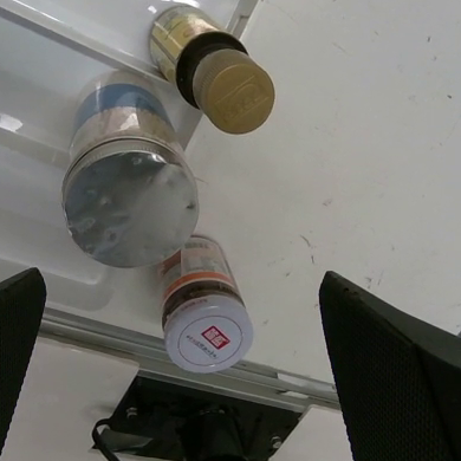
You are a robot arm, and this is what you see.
[request] Test item: indicate whether the amber cap is located left or right of the gripper.
[reply] Right.
[request] Which way is the silver lid from the gripper, left or right?
[reply] Left.
[request] What's the remaining forward stroke to the silver lid, in cm? Roughly is fine.
[reply] 5 cm.
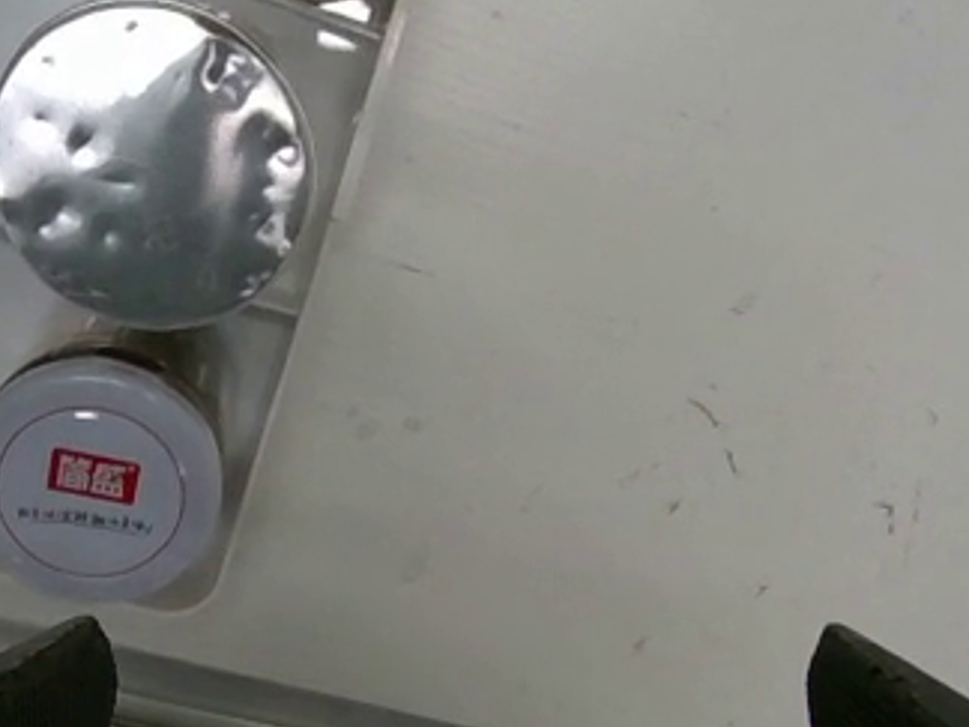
[request] Test item: indicate whether the silver lid is located left or right of the gripper.
[reply] Left.
[request] What's the remaining forward stroke to the silver lid, in cm? Roughly is fine.
[reply] 10 cm.
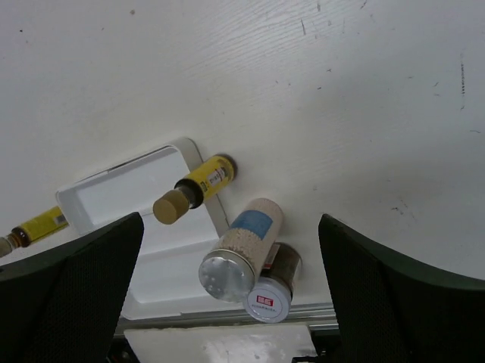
[request] Test item: indicate whether the bottle located at (201, 184) is located left or right of the gripper.
[reply] Left.
[request] What's the remaining forward stroke to the bottle located at (201, 184), in cm? Roughly is fine.
[reply] 13 cm.
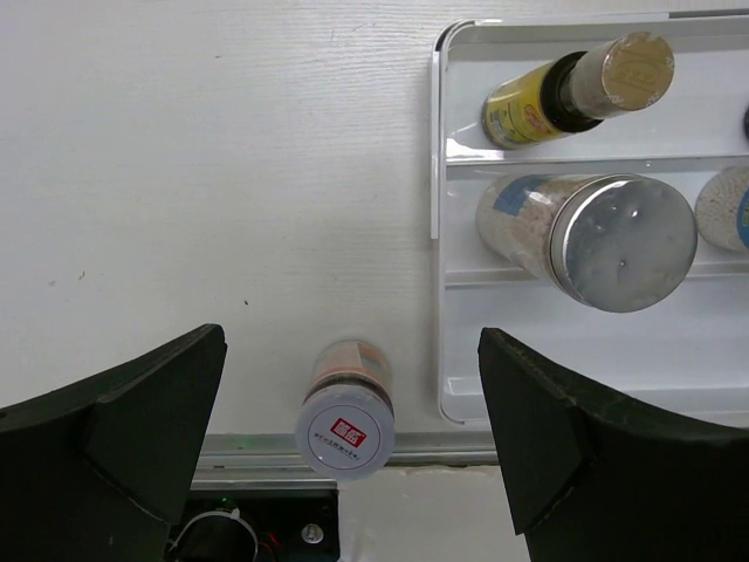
[request] Test item: indicate whether the bottle located at (559, 100) is located left or right of the gripper.
[reply] Right.
[request] What's the remaining forward stroke to the bottle located at (559, 100), in cm? Roughly is fine.
[reply] 11 cm.
